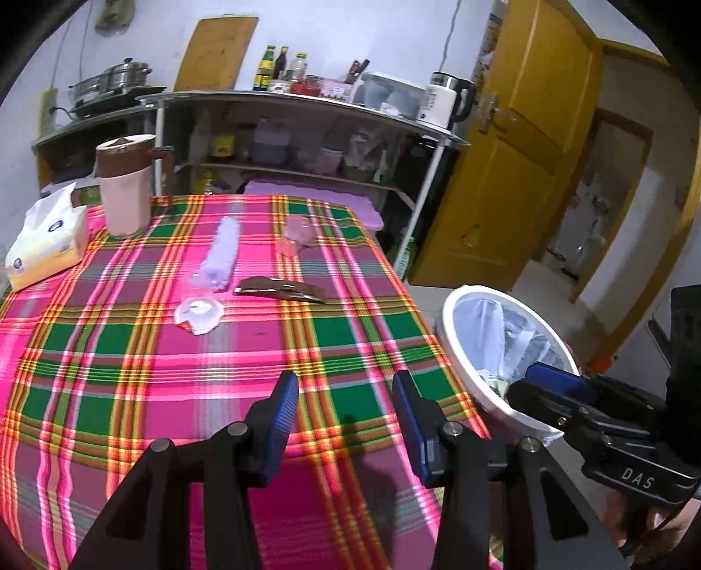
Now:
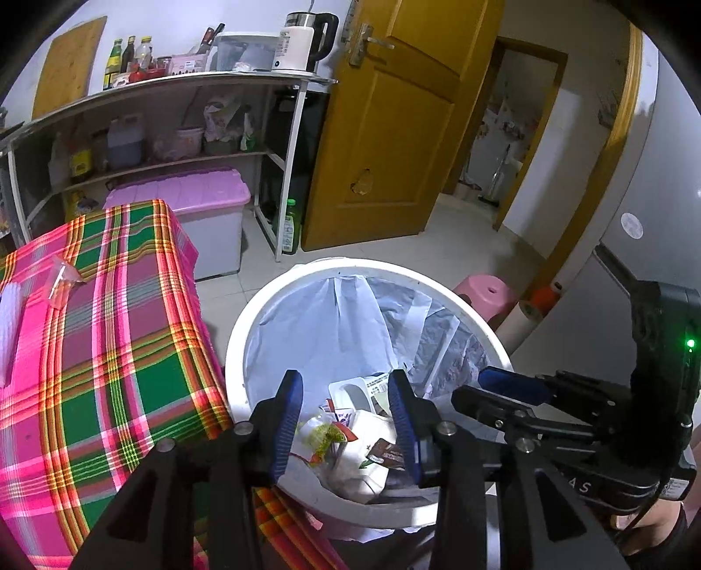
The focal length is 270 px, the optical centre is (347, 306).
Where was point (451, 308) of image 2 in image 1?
[547, 335]
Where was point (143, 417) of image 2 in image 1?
[392, 340]
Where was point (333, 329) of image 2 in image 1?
[474, 333]
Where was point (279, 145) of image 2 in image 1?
[409, 186]
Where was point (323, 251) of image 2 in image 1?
[427, 288]
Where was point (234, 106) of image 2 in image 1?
[375, 141]
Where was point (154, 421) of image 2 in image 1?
[401, 344]
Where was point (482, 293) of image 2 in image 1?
hidden
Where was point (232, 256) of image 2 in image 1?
hidden
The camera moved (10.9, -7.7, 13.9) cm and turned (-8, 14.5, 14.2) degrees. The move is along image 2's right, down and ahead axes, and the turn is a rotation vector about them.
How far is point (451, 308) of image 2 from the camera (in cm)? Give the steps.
Match in image 1: (547, 335)
Lens distortion: too large to triangulate
Depth ≈ 27.2 cm
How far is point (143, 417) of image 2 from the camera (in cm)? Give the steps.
Match in image 1: (392, 340)
Lens distortion: too large to triangulate
Depth ≈ 12.4 cm
